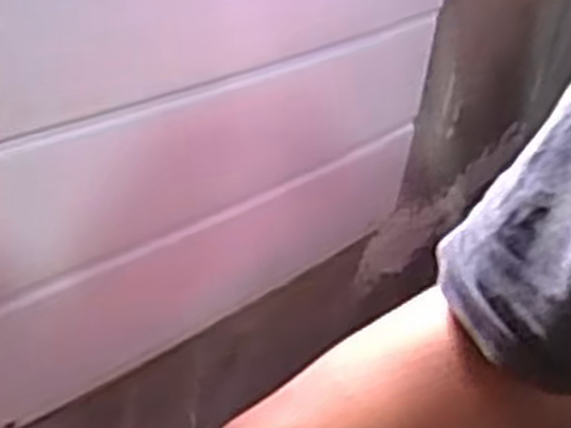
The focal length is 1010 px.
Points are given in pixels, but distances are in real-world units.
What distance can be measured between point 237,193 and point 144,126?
0.127 meters

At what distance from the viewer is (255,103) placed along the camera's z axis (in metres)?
0.696

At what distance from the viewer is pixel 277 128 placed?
0.729 metres

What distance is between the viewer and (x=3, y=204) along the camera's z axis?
547 mm

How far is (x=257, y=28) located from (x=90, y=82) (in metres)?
0.145

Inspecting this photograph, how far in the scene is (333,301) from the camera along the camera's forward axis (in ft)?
3.183

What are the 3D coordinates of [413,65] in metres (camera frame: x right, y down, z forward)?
(0.107, -0.126, 0.866)

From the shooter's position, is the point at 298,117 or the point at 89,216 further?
the point at 298,117

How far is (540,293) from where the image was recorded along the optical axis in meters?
0.419

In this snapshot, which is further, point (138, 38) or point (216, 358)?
point (216, 358)

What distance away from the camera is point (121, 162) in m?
0.607

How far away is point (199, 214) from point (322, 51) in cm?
15.5

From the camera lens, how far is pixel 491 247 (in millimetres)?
438

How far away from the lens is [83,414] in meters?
0.689

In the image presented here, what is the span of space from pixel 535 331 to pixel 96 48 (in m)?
0.280

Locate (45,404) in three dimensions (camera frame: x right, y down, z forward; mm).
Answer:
(-154, 123, 643)

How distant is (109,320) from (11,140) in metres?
0.170

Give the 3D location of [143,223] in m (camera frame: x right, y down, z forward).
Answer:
(-0.092, 0.006, 0.647)

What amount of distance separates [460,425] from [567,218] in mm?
117

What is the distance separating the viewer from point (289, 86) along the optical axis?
0.721 metres
